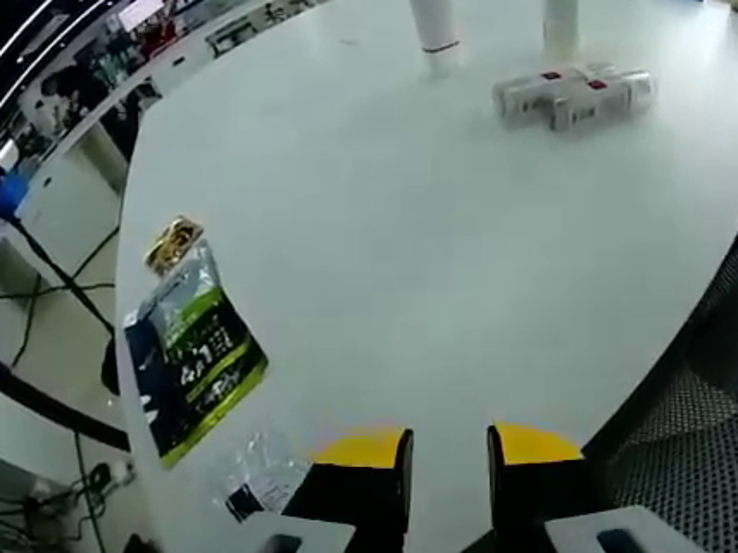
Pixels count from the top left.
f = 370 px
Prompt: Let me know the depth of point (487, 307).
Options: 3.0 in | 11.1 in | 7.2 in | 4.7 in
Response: 7.2 in

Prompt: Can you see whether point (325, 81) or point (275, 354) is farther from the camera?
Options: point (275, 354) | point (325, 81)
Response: point (325, 81)

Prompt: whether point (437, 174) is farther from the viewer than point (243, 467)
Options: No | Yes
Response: Yes

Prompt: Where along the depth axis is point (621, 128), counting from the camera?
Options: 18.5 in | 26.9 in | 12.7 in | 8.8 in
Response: 8.8 in

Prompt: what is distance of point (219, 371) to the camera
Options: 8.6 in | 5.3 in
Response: 8.6 in

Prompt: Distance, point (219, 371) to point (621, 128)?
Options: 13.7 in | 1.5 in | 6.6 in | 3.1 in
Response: 13.7 in

